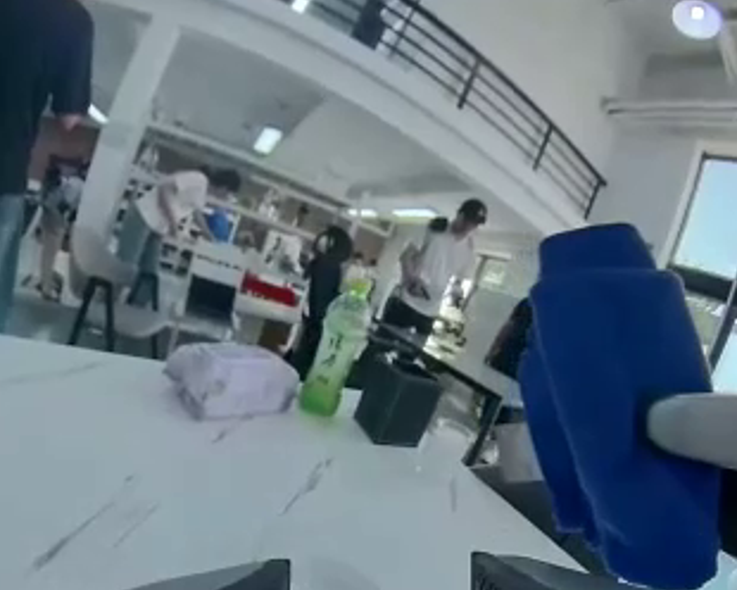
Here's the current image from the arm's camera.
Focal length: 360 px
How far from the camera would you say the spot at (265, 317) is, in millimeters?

about 3228 mm

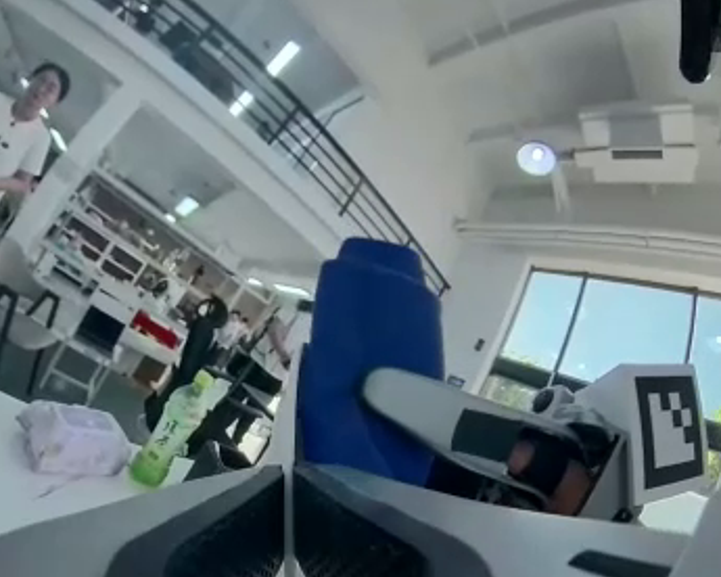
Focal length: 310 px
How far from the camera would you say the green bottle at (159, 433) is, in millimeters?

about 406 mm

